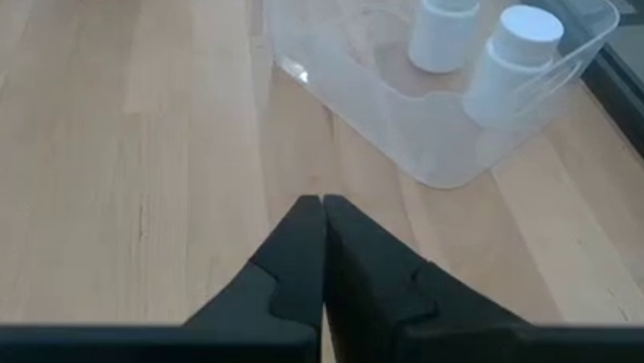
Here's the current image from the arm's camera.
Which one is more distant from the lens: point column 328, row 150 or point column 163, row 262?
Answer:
point column 328, row 150
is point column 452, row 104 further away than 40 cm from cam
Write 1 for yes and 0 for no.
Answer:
0
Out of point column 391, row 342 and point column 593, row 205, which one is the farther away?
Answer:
point column 593, row 205
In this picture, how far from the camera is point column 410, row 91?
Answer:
38.6 cm
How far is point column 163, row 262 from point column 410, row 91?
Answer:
21.2 cm
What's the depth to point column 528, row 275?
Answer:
29.5 cm
